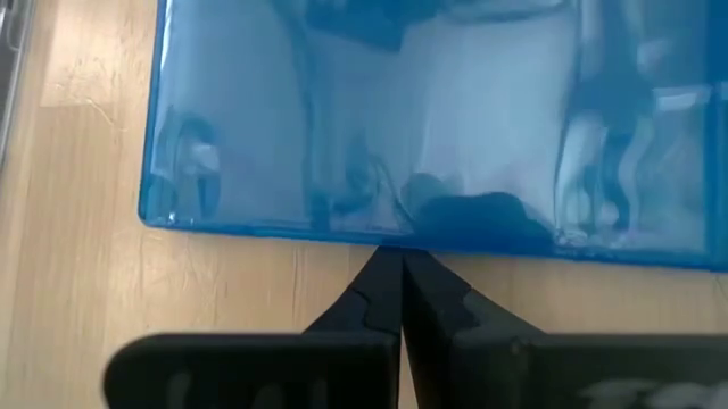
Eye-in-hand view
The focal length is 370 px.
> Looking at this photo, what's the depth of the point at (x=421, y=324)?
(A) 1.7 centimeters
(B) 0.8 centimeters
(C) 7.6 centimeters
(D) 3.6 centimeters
C
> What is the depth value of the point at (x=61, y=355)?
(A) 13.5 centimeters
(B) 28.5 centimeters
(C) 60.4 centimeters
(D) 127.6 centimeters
A
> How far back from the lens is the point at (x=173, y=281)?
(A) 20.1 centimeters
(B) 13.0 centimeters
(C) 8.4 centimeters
B
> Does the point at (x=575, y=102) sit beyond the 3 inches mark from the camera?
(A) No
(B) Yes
B
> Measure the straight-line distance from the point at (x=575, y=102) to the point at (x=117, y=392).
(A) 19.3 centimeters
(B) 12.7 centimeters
B
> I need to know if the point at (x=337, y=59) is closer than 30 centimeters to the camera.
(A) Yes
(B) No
A
